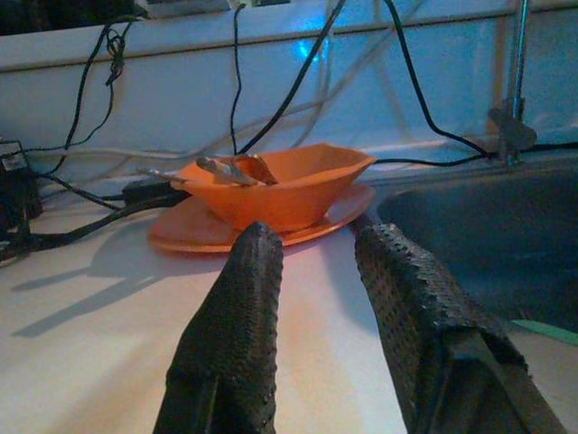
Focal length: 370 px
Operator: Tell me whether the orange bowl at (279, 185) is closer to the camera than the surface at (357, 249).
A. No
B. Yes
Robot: A. No
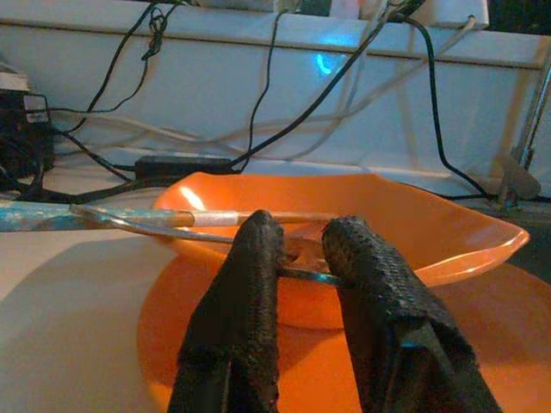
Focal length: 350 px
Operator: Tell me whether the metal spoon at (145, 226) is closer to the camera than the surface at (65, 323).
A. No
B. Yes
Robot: B. Yes
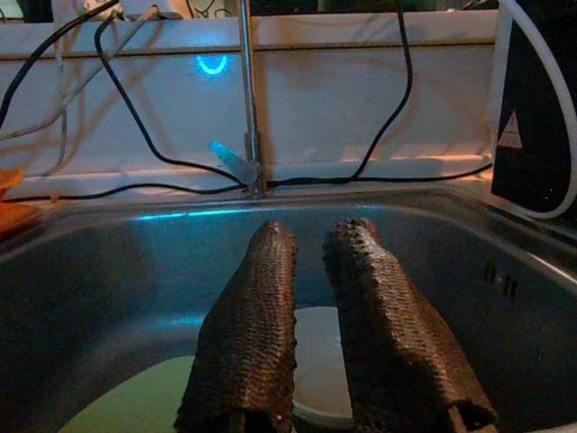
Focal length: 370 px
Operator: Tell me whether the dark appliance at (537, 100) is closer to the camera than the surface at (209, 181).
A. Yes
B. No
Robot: A. Yes
